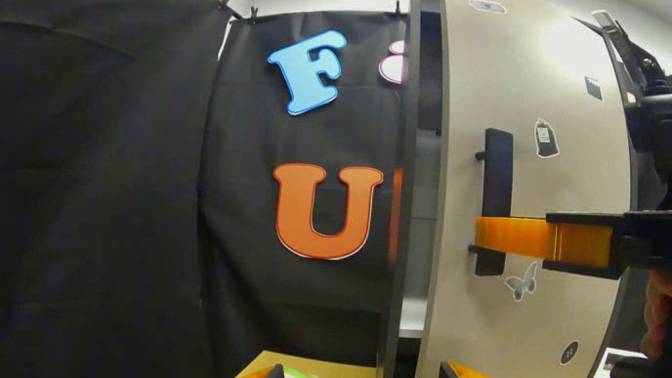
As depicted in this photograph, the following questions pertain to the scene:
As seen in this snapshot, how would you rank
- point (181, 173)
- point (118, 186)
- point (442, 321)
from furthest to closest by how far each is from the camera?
point (181, 173) > point (118, 186) > point (442, 321)

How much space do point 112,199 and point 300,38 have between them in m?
0.779

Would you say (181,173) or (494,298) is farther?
(181,173)

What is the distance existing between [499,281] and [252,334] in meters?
0.765

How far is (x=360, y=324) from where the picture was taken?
715 millimetres

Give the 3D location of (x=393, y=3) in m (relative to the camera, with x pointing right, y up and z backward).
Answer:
(0.174, 0.774, -0.933)

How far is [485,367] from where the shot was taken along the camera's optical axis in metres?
0.231

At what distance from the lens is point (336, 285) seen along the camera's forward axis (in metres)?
0.740

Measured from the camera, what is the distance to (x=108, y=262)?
0.592 m

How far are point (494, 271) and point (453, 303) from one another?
0.168 feet

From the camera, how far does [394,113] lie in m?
0.809

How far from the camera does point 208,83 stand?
90.1 cm

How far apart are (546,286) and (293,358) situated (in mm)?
712

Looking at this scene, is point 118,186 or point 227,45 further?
point 227,45

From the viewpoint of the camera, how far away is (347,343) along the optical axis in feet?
2.349

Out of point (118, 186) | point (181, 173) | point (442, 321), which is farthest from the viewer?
point (181, 173)

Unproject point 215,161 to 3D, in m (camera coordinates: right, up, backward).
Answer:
(-0.354, 0.100, -0.872)

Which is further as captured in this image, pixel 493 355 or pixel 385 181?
pixel 385 181

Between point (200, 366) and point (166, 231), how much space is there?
47.6 cm

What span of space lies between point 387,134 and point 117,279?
80.2 cm

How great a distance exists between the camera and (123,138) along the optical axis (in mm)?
658

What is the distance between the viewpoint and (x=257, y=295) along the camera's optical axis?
77.4cm

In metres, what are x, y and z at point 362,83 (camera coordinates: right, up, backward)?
(0.069, 0.347, -0.854)
